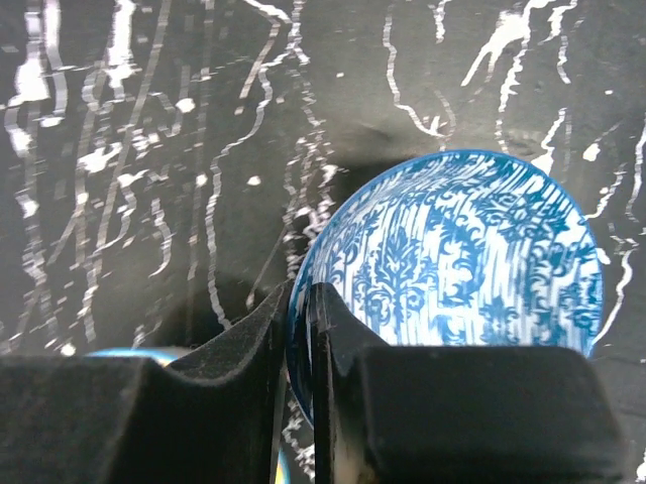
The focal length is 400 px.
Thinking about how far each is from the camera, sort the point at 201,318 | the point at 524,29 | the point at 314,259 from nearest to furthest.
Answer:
the point at 314,259
the point at 524,29
the point at 201,318

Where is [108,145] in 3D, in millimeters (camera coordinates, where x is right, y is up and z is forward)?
(-107, 50, 196)

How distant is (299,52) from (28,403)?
181 mm

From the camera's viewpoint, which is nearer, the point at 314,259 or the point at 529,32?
the point at 314,259

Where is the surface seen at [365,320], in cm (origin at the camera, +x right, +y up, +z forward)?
(1.8, -3.3, 17.4)

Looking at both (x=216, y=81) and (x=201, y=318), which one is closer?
(x=216, y=81)

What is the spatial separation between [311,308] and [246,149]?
0.10 meters

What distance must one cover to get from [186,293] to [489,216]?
0.496 ft

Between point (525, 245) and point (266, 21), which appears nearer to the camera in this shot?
point (525, 245)

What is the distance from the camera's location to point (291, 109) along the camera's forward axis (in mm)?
185

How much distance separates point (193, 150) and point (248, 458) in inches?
6.22

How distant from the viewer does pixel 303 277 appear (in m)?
0.13

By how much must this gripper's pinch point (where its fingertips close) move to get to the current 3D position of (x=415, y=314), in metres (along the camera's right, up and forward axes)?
(0.049, -0.014, 0.029)

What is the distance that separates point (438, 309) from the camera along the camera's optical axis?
0.18 m

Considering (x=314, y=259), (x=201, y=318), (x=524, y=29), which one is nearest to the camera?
(x=314, y=259)

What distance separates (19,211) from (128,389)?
0.756ft

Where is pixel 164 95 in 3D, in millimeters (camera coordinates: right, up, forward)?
(-77, 72, 189)

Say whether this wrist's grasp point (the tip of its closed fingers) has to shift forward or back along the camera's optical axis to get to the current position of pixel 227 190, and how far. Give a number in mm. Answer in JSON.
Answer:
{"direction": "forward", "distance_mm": 46}

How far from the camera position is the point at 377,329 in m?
0.17

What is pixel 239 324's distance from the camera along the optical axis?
0.10m

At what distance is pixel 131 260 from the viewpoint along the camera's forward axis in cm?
20.7

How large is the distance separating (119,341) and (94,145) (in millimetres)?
105

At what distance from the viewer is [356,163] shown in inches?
7.36

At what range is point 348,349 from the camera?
0.08m

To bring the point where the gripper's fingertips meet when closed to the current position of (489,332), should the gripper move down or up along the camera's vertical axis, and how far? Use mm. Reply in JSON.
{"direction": "down", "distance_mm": 21}

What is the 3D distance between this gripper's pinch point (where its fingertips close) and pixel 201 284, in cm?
7.9

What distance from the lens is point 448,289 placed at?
177 millimetres
